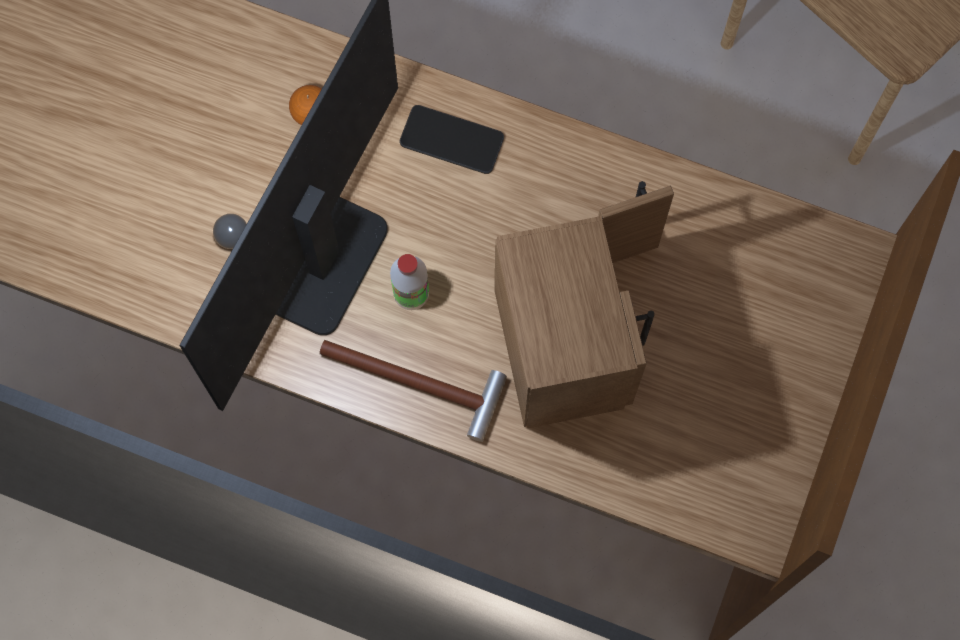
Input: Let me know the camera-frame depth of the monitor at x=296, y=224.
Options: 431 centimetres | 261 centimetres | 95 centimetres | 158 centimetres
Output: 261 centimetres
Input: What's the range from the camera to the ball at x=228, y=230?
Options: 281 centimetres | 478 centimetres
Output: 281 centimetres
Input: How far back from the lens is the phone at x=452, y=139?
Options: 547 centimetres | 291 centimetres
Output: 291 centimetres
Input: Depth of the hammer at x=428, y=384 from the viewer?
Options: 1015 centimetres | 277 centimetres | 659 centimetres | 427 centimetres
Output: 277 centimetres
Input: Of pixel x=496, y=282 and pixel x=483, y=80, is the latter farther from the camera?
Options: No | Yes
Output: Yes
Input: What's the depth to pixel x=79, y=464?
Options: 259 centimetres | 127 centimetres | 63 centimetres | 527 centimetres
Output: 259 centimetres
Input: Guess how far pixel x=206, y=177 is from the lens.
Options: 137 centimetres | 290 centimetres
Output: 290 centimetres
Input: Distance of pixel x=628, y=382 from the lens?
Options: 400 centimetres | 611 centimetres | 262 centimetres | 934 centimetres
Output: 262 centimetres
